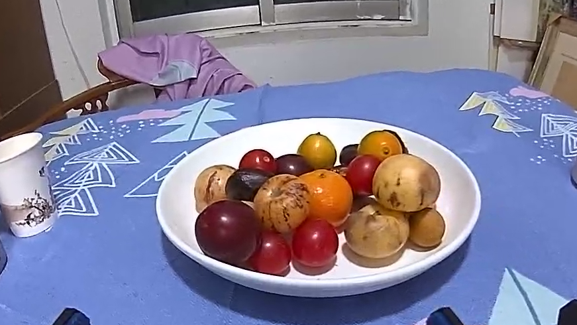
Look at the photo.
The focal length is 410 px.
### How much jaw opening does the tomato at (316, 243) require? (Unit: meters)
~0.031 meters

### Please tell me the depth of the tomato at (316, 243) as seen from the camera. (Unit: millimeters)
~260 millimeters

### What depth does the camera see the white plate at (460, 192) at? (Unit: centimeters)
~30.1 centimeters

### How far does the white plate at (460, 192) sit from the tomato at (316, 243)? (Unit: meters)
~0.137 meters

